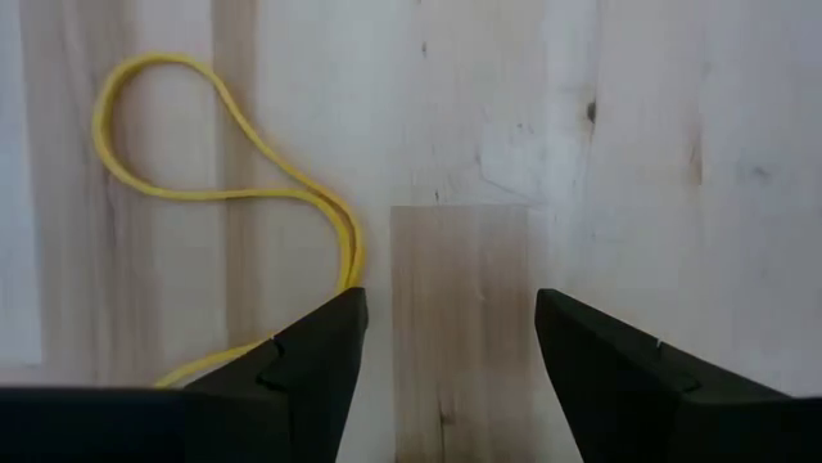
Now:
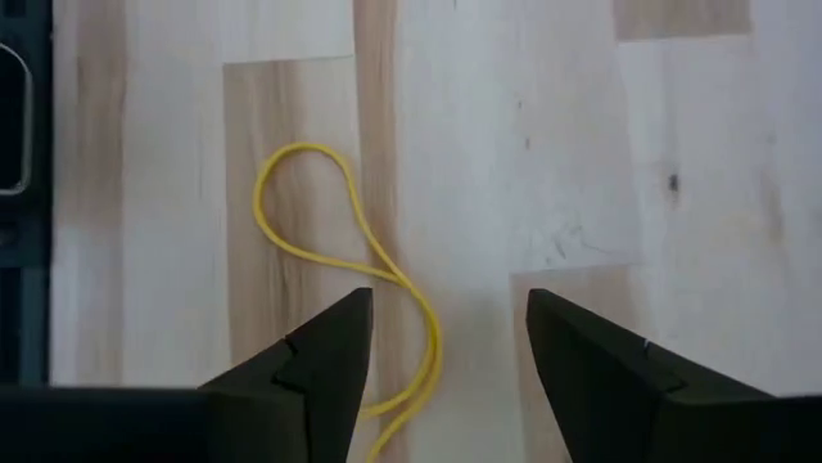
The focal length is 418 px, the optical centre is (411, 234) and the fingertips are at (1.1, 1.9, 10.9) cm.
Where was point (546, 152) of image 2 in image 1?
[446, 66]
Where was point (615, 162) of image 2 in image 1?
[528, 81]
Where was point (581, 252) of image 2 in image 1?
[477, 188]
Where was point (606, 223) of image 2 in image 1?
[510, 154]
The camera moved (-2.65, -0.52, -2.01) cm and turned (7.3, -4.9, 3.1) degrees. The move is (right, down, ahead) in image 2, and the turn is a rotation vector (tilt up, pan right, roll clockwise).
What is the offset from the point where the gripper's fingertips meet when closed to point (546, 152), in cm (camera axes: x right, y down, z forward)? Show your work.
Same point in image 1: (446, 66)
Lens distortion: small
With the camera's turn undone = (446, 66) rotated by (-7.3, 4.9, -3.1) degrees = (473, 121)
Parallax in x = 473 − 546 = -73 px
Pixels from centre = 473 − 411 = 62 px
Depth = (focal length × move right − pixels from centre × move ahead) ÷ parallax = (418 × (-2.65) − 62 × (-2.01)) ÷ (-73) = (-1107.7 − (-124.62)) ÷ (-73) = -983.08 ÷ (-73) = 13.5 cm
Right of the camera = (x − centre x) × depth ÷ focal length = (546 − 411) × 13.5 ÷ 418 = 4.4 cm
Down from the camera = (y − centre y) × depth ÷ focal length = (152 − 234) × 13.5 ÷ 418 = -2.6 cm
From the fingertips = (right, down, depth) − fingertips = (4.4, -2.6, 13.5) − (1.1, 1.9, 10.9) = (3.3, -4.5, 2.6) cm
Between the fingers? no
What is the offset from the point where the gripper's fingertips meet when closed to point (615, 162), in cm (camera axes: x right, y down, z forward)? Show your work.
Same point in image 1: (528, 81)
Lens distortion: small
With the camera's turn undone = (528, 81) rotated by (-7.3, 4.9, -3.1) degrees = (555, 129)
Parallax in x = 555 − 615 = -60 px
Pixels from centre = 555 − 411 = 144 px
Depth = (focal length × move right − pixels from centre × move ahead) ÷ parallax = (418 × (-2.65) − 144 × (-2.01)) ÷ (-60) = (-1107.7 − (-289.44)) ÷ (-60) = -818.26 ÷ (-60) = 13.6 cm
Right of the camera = (x − centre x) × depth ÷ focal length = (615 − 411) × 13.6 ÷ 418 = 6.6 cm
Down from the camera = (y − centre y) × depth ÷ focal length = (162 − 234) × 13.6 ÷ 418 = -2.3 cm
From the fingertips = (right, down, depth) − fingertips = (6.6, -2.3, 13.6) − (1.1, 1.9, 10.9) = (5.5, -4.2, 2.7) cm
Between the fingers? no
